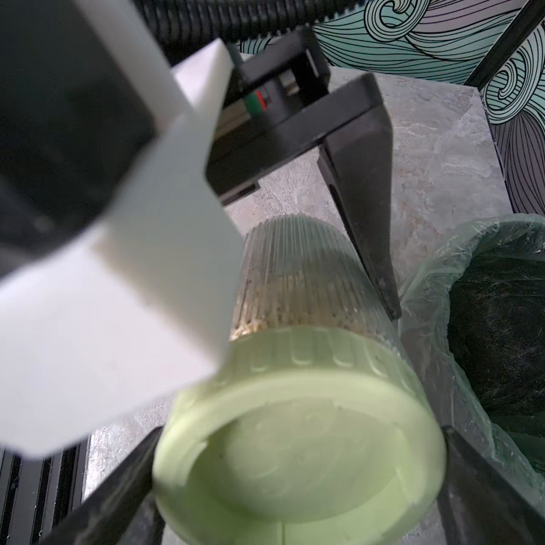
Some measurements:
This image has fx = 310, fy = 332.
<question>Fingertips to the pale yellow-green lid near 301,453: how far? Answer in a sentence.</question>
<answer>The separation between the fingertips and the pale yellow-green lid near 301,453 measures 6 millimeters.</answer>
